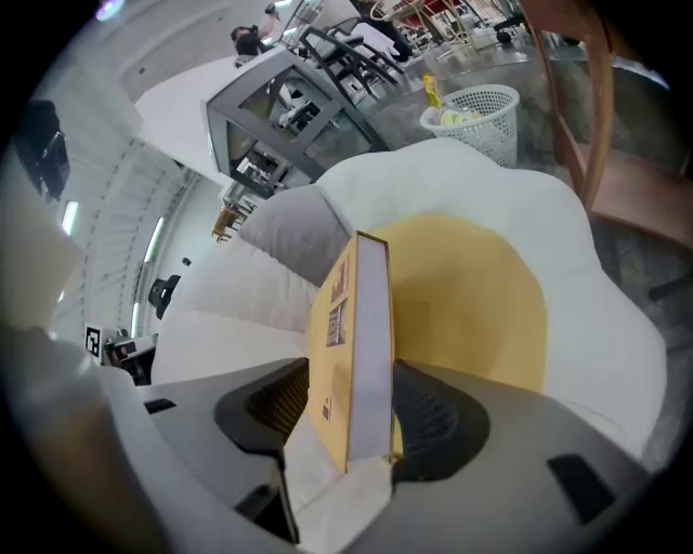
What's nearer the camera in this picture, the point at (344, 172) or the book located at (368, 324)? the book located at (368, 324)
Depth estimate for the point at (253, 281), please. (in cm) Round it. 32 centimeters
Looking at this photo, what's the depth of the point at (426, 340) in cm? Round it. 18 centimeters
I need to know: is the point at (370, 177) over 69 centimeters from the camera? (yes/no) no
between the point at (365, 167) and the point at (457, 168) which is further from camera the point at (365, 167)
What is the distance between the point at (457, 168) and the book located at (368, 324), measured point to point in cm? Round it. 30 centimeters
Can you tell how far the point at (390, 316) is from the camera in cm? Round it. 10 centimeters
